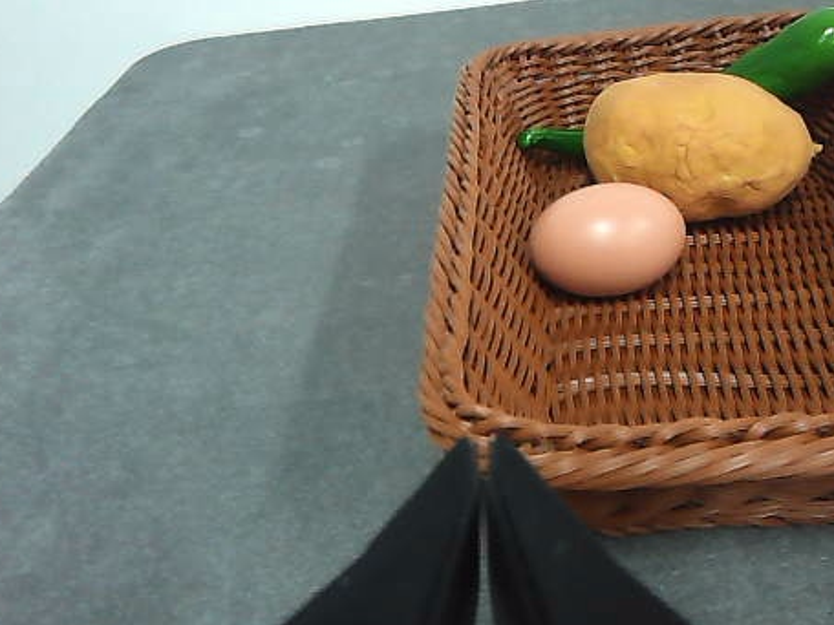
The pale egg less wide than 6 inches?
yes
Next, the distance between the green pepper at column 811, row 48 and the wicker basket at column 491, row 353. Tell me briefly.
About 8.6 inches apart.
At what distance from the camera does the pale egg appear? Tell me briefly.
Somewhere near 12.0 inches.
